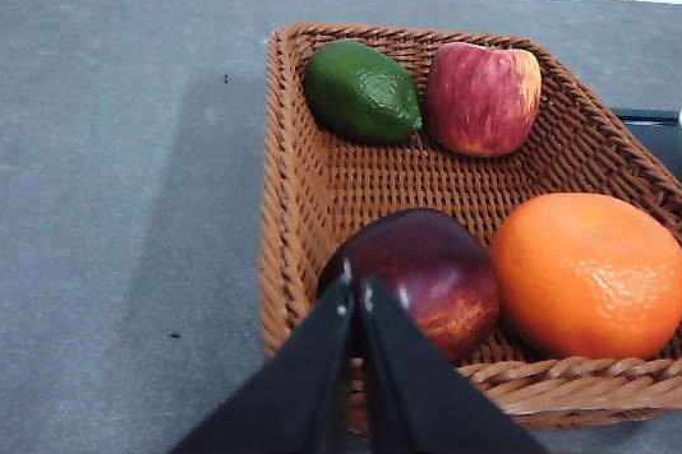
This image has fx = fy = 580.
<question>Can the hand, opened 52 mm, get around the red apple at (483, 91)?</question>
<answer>No</answer>
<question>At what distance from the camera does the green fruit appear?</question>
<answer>About 347 mm</answer>
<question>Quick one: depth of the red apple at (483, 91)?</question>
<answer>About 335 mm</answer>
